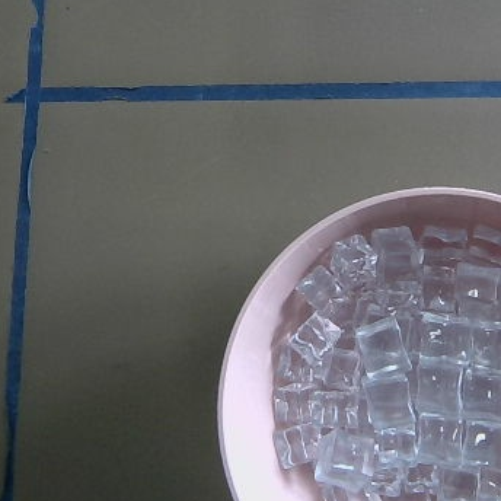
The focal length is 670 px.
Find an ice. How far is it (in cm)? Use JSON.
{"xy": [294, 443], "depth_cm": 34.9}
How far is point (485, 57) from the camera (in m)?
0.404
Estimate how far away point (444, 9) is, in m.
0.410
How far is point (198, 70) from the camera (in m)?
0.429
